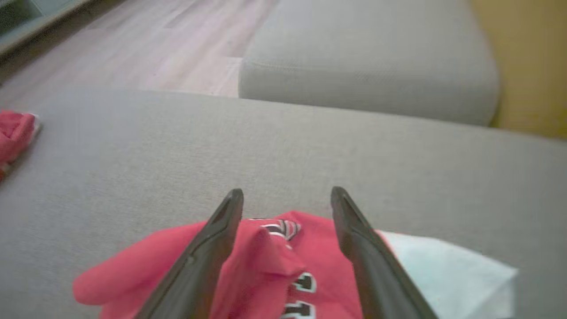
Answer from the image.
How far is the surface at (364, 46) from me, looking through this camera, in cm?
45
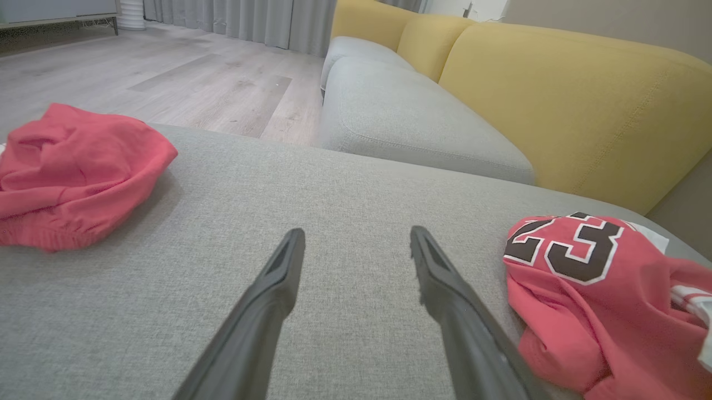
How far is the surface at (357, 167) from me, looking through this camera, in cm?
39
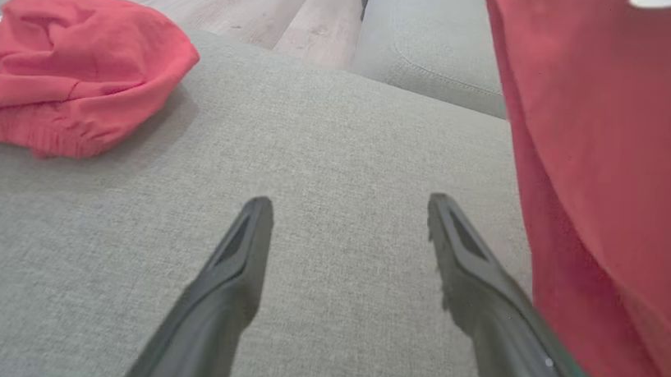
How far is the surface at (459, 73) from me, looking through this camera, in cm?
65
